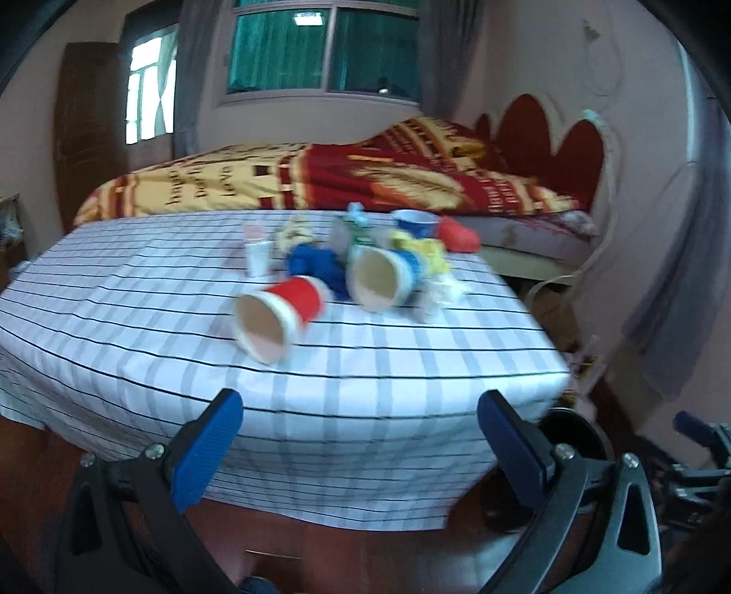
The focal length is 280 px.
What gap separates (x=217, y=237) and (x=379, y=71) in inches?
83.03

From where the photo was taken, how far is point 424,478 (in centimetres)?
35.7

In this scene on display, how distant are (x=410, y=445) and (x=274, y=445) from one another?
14.0 centimetres

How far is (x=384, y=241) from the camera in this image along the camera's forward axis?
397 millimetres

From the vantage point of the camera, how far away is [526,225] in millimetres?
744

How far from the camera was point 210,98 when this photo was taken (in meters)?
1.508

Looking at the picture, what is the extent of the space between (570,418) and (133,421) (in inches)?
29.67

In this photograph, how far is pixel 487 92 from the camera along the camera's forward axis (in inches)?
57.20

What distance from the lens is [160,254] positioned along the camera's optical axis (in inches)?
16.54

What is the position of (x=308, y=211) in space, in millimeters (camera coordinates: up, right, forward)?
(241, -118, 636)

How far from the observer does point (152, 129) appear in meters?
1.842

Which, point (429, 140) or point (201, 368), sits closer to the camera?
point (201, 368)

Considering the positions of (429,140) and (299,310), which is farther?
(429,140)

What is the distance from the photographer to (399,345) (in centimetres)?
28.0

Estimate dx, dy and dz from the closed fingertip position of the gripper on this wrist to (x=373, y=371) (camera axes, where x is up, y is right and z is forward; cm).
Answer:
(-2.0, 1.5, 11.9)

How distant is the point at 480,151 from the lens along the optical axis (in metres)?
1.268

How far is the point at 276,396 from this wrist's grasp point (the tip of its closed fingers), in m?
0.122

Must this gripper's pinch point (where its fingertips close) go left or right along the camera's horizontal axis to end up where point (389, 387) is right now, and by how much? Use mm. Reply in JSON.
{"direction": "right", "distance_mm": 28}

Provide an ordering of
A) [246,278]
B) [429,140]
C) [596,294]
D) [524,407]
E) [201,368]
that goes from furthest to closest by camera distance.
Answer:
[429,140] > [596,294] > [246,278] > [524,407] > [201,368]

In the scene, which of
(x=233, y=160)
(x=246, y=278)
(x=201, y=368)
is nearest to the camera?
(x=201, y=368)

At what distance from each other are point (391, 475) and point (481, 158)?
1555 millimetres

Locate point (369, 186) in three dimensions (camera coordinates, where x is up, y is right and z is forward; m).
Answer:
(0.318, 0.031, 0.663)

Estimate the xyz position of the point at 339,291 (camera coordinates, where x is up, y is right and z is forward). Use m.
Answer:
(0.025, -0.022, 0.348)

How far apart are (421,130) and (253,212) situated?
1.332 metres

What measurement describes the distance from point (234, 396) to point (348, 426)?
0.147 metres

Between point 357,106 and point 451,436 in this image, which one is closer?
point 451,436

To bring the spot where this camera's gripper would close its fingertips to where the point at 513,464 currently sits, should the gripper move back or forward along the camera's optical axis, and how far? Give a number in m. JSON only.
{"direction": "back", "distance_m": 0.054}
